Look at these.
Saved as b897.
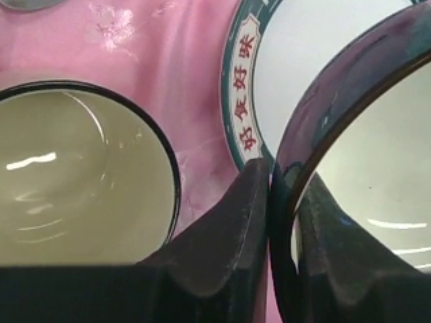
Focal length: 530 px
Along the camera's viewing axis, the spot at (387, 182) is 16cm out.
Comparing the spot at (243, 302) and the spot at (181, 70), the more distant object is the spot at (181, 70).
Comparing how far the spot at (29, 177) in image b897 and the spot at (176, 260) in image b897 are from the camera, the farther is the spot at (29, 177) in image b897.
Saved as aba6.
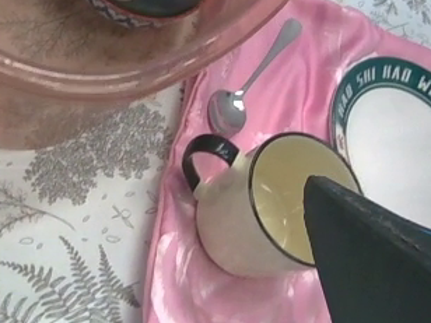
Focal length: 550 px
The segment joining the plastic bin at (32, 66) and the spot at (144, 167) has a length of 19cm.
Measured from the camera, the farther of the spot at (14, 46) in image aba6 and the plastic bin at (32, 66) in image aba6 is the spot at (14, 46) in image aba6.
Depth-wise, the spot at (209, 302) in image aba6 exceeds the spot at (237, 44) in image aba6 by 11cm.
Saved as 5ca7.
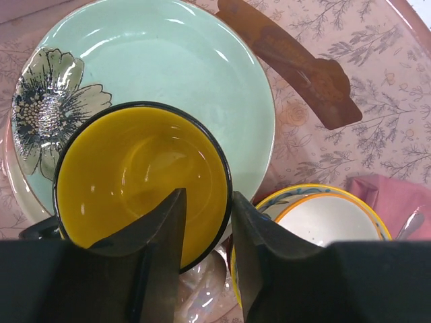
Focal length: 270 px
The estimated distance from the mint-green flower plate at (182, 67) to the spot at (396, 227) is 30cm.
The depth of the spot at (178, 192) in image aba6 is 40cm.
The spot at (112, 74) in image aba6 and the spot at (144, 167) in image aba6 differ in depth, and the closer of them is the spot at (112, 74) in image aba6.
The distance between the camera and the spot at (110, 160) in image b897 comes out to 27cm.
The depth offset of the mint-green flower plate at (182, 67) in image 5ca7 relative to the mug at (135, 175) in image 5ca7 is 4cm.
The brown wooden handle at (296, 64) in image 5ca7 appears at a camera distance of 21cm.
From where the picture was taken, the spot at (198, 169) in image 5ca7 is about 17cm away.
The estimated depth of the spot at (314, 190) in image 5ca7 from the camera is 20cm.
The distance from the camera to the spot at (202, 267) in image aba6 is 40cm.
